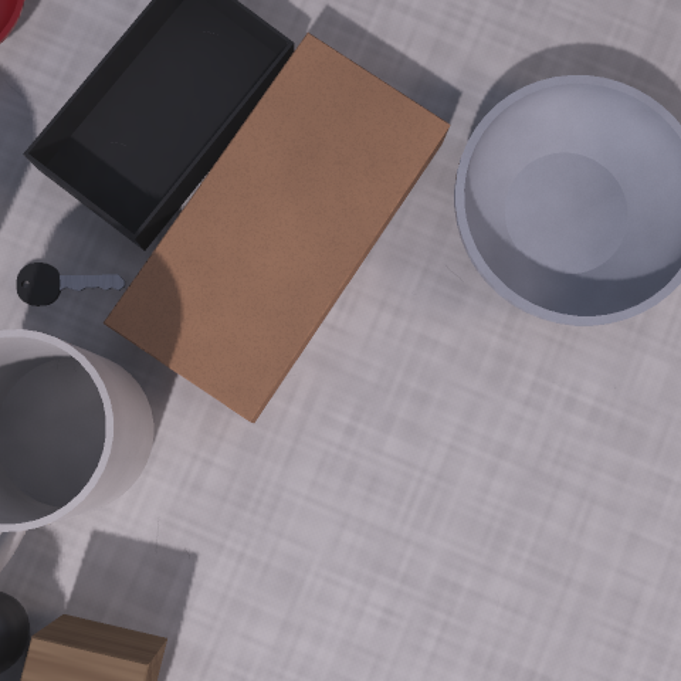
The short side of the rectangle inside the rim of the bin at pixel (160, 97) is 67 mm.
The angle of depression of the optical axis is 83 degrees.
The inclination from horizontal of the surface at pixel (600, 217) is 0 degrees.
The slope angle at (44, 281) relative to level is 0 degrees.
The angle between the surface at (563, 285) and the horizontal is 26 degrees.
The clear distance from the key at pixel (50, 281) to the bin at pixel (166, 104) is 18 mm.
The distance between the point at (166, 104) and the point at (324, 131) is 92 mm.
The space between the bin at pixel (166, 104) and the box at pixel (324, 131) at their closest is 4 mm.
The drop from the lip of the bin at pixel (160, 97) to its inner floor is 26 mm.
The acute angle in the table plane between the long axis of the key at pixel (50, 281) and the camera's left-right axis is 1 degree.
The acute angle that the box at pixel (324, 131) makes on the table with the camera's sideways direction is 56 degrees.
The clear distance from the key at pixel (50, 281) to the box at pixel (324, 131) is 10 mm.
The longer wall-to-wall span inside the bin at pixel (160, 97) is 125 mm.
